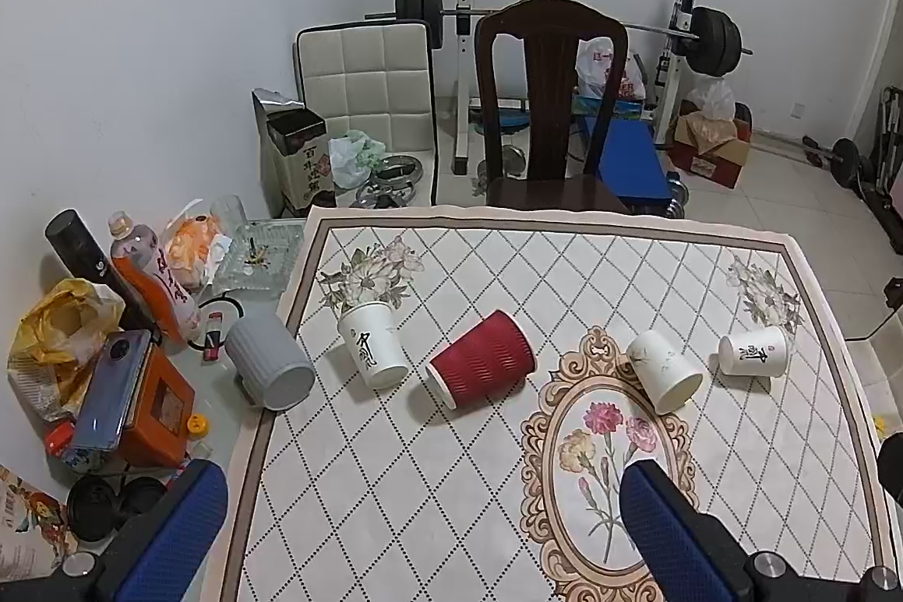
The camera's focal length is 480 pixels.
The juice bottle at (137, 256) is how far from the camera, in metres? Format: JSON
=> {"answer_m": 0.516}
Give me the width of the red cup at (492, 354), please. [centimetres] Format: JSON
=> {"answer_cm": 7.4}
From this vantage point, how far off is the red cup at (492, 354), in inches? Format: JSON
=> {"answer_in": 20.7}
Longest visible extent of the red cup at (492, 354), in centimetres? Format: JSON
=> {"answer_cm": 11.6}
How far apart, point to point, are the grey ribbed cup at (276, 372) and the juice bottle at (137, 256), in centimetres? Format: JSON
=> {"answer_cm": 23.3}
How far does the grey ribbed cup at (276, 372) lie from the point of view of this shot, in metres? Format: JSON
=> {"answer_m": 0.525}
